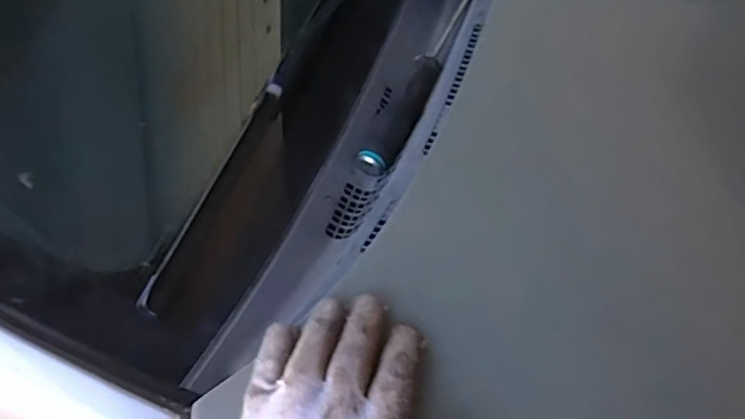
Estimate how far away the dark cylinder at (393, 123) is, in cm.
51.1
